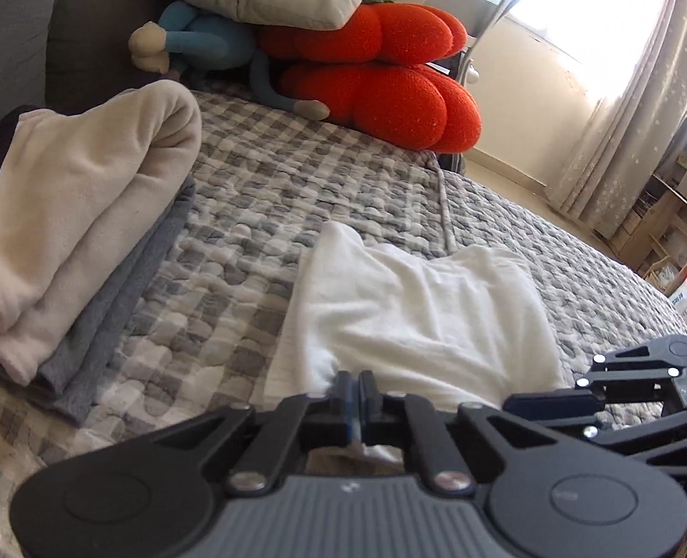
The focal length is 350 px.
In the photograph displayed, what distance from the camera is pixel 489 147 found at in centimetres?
216.5

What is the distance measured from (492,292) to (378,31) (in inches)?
16.80

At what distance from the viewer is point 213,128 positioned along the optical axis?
356 millimetres

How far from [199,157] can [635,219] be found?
276.4 centimetres

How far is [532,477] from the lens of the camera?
5.2 cm

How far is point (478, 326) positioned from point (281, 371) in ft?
0.390

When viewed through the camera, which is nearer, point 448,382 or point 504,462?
point 504,462

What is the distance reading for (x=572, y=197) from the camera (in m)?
1.972

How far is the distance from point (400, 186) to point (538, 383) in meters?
0.285

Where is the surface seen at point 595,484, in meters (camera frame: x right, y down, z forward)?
(0.049, 0.039, 0.046)

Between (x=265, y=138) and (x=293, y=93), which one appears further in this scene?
(x=293, y=93)

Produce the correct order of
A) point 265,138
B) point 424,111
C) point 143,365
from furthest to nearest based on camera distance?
point 424,111 → point 265,138 → point 143,365

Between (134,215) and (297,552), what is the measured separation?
0.582 ft

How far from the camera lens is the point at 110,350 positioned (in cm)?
14.7

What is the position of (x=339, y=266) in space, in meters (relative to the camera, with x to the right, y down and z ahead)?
(-0.002, -0.007, 0.190)

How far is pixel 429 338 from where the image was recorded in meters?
0.183

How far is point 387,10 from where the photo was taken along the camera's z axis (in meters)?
0.424

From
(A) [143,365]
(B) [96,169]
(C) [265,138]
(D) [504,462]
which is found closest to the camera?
(D) [504,462]

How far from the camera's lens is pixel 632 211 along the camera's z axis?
6.220 ft

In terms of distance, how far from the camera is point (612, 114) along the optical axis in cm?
153.9

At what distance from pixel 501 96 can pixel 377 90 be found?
6.640 feet

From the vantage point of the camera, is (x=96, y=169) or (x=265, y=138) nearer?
(x=96, y=169)

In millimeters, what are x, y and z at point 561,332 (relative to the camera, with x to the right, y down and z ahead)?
(196, 46, 269)
